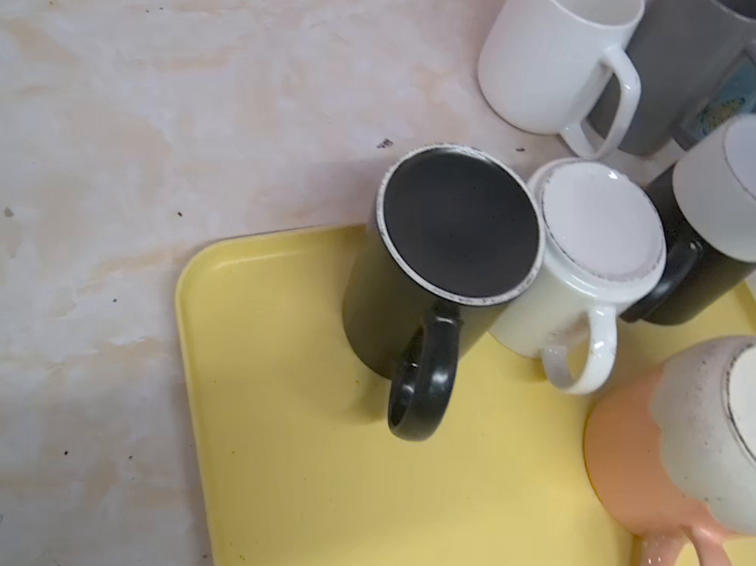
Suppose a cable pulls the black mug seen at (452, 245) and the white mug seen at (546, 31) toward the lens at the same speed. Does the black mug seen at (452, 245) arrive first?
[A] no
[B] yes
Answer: B
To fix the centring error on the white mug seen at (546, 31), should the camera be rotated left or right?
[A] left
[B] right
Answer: B
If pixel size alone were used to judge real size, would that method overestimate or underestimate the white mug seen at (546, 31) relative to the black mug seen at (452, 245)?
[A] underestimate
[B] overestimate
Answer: A
